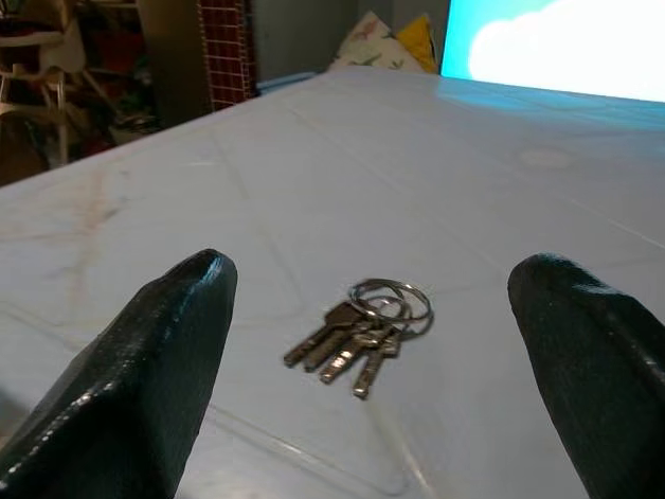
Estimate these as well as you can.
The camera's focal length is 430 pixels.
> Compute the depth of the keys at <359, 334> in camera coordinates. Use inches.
Around 8 in.
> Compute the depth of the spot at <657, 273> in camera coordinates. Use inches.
Around 10 in.
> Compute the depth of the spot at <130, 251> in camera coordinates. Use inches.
Around 10 in.
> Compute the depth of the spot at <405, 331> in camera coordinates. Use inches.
Around 8 in.
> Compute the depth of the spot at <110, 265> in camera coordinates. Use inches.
Around 10 in.
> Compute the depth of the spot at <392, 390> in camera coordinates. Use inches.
Around 7 in.
